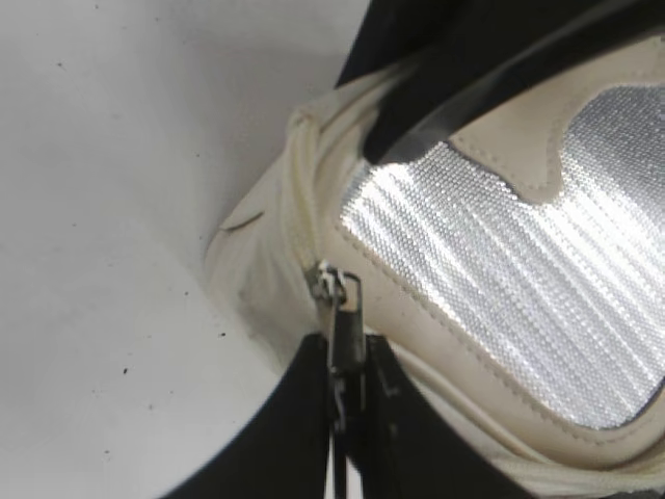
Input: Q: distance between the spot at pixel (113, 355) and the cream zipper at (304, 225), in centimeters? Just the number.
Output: 15.9
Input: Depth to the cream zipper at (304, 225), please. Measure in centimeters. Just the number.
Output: 11.1
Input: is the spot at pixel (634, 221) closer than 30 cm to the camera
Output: Yes.
